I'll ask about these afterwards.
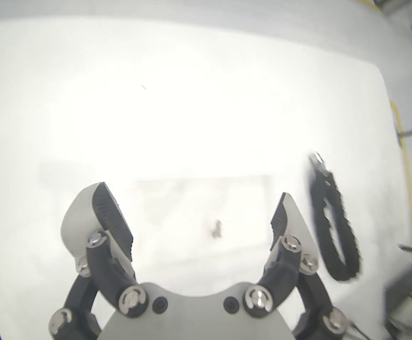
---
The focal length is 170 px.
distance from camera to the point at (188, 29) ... 12.1 inches
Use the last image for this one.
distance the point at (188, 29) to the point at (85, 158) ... 11.1 inches
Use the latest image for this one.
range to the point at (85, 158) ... 8.7 inches
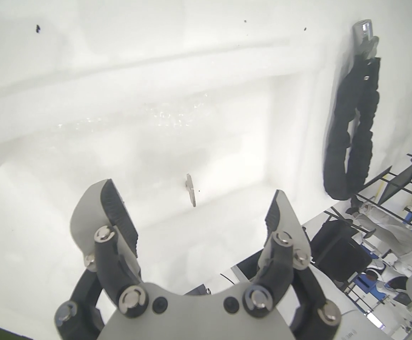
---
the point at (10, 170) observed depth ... 4.5 inches
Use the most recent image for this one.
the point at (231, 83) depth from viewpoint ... 6.5 inches
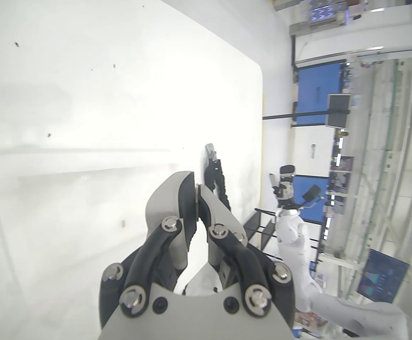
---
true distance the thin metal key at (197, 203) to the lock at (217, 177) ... 13.3 inches
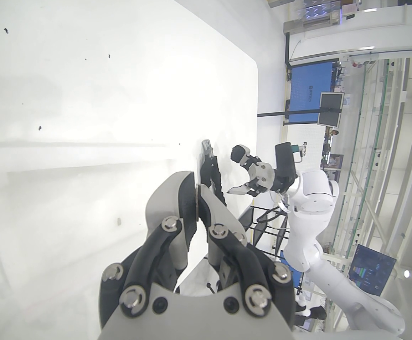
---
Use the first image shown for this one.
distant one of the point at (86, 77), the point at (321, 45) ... the point at (321, 45)
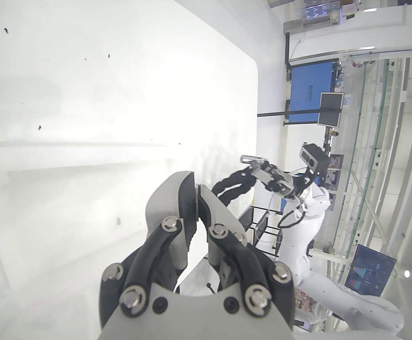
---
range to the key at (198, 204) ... 4.8 inches
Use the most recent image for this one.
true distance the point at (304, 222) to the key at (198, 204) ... 17.9 inches
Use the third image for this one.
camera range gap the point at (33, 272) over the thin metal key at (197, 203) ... 1.4 inches
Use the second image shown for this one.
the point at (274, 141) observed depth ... 8.8 inches
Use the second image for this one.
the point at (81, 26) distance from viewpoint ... 4.2 inches
